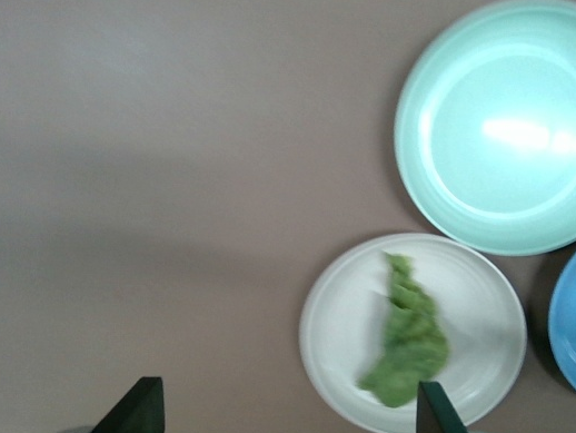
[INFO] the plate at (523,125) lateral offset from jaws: Right: 18cm
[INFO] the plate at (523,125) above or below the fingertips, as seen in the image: Above
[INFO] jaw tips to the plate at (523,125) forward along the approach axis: 21cm
